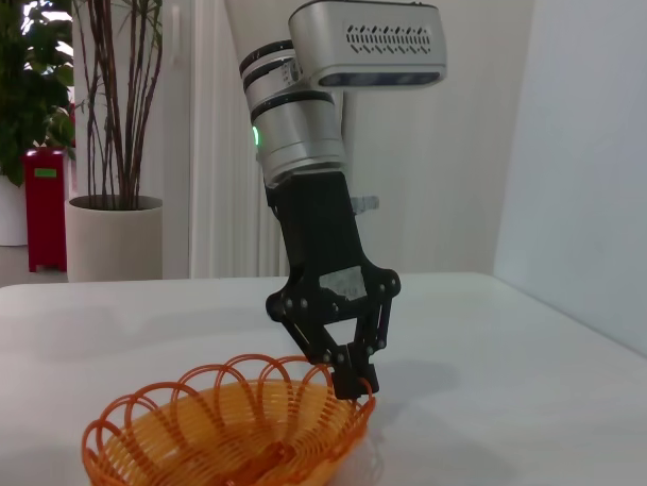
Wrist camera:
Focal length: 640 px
Measured from the camera, pixel (396, 169) is 141 centimeters away.
The distance of pixel (321, 408) from pixel (396, 169) is about 105 centimeters.
The distance from pixel (233, 70) to pixel (265, 76) is 122 centimeters.
Relative to the camera, pixel (64, 317) sits at a depth of 63 centimeters.
From the look of it, pixel (321, 408) is 41 centimeters from the camera.
Relative to pixel (520, 283), pixel (185, 71) is further back by 74 centimeters.
